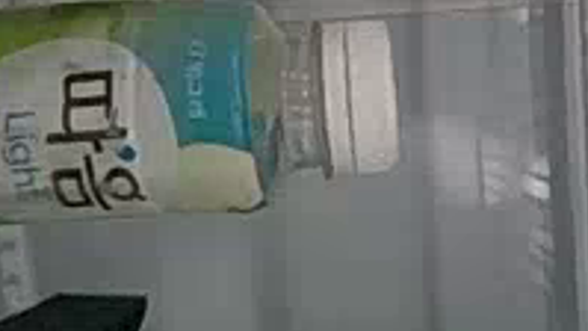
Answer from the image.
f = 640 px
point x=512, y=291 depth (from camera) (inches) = 12.8
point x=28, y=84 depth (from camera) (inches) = 6.0
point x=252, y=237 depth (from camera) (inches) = 13.3
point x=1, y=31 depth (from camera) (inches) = 6.4
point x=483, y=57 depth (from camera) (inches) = 12.1
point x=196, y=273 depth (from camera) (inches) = 13.6
